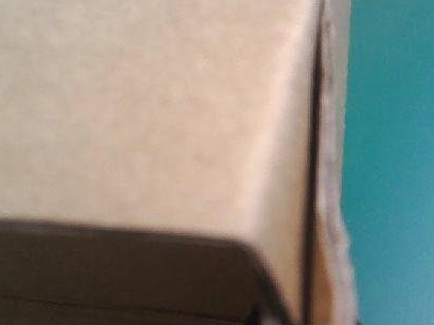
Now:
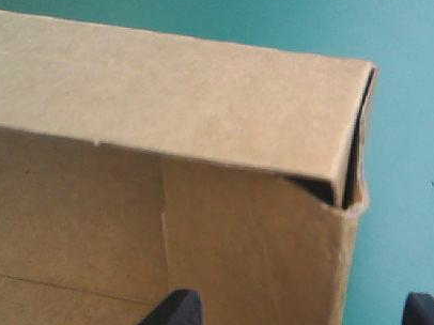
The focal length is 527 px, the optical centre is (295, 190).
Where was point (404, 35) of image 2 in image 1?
out of view
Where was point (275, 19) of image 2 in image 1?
[426, 97]
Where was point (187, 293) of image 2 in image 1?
on the gripper
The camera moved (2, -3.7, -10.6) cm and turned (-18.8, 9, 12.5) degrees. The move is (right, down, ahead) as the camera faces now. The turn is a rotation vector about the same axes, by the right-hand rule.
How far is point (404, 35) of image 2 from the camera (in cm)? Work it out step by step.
Match in image 1: out of view, so can't triangulate
Estimated depth ≈ 36.9 cm
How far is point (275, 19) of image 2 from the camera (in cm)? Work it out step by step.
Match in image 1: (426, 97)
Lens distortion: small
With the camera's turn undone = (426, 97) rotated by (18.8, -9, -12.5) degrees = (306, -115)
Shift in y = -115 − 19 = -134 px
Pixels from centre = -115 − 190 = -305 px
Depth = (focal length × move down − pixels from centre × move ahead) ÷ shift = (527 × (-3.7) − (-305) × (-10.6)) ÷ (-134) = (-1949.9 − 3233) ÷ (-134) = -5182.9 ÷ (-134) = 38.7 cm
